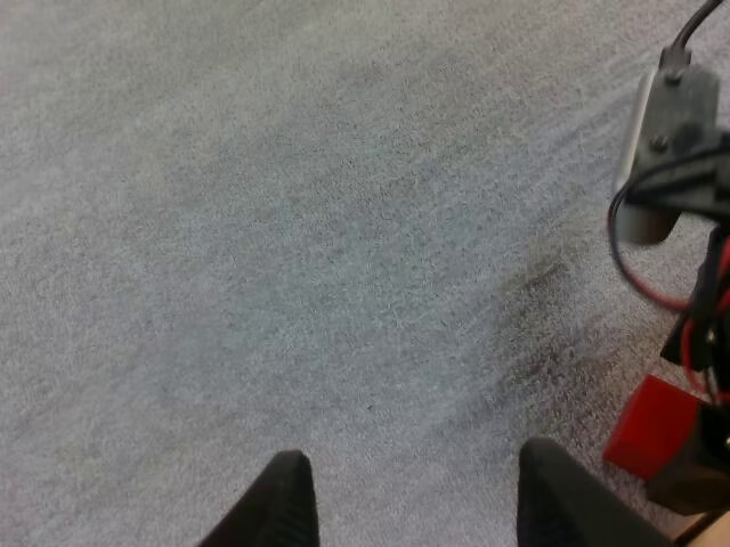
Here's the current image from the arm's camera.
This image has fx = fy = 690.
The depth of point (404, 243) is 0.440 metres.
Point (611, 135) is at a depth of 0.464 metres.
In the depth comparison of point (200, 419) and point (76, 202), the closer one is point (200, 419).
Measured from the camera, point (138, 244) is 0.456 metres away.
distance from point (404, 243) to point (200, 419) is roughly 0.163 metres
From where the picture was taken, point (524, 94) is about 0.485 metres away.
